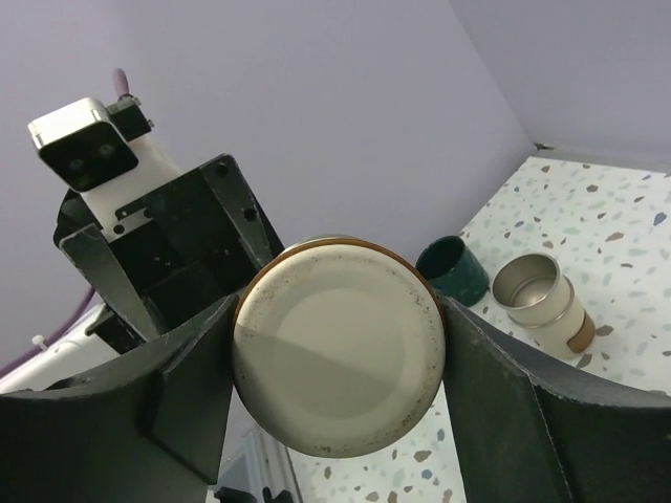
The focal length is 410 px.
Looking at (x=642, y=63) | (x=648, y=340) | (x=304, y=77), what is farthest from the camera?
(x=304, y=77)

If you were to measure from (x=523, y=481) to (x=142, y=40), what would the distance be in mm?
666

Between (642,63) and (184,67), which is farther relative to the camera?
(184,67)

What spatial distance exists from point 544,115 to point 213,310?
0.77 metres

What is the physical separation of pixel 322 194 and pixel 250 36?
26.4cm

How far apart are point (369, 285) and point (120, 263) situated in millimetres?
177

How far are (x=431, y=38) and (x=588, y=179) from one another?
1.136 feet

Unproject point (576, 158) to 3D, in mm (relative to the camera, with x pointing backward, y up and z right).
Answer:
(-699, 170, 397)

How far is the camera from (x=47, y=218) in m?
0.58

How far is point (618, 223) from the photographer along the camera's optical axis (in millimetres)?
558

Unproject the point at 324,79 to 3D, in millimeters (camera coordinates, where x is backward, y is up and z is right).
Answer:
(-655, 285, -31)

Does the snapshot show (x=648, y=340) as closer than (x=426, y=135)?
Yes

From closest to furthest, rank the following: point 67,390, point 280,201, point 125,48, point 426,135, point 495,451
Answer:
point 67,390
point 495,451
point 125,48
point 280,201
point 426,135

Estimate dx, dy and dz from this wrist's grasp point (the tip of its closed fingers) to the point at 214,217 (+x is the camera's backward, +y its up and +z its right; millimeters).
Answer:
(-102, 43, -78)

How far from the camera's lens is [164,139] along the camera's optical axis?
607 mm

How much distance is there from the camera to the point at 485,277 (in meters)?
0.65

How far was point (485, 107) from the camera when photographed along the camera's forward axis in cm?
76.5

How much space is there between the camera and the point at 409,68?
2.276ft

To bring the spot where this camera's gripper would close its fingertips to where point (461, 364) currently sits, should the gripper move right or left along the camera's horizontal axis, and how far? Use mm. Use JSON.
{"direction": "right", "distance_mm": 35}

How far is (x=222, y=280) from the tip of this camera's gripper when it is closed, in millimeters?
130

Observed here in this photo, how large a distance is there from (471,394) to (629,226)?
56.2cm

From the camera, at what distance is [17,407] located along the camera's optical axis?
0.151ft

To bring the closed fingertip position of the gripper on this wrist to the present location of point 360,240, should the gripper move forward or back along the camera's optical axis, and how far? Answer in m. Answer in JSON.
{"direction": "back", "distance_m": 0.023}

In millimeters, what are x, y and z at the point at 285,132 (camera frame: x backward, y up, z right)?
(-663, 202, -93)

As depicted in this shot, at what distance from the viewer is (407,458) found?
55.1 centimetres

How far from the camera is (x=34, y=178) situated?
1.860ft
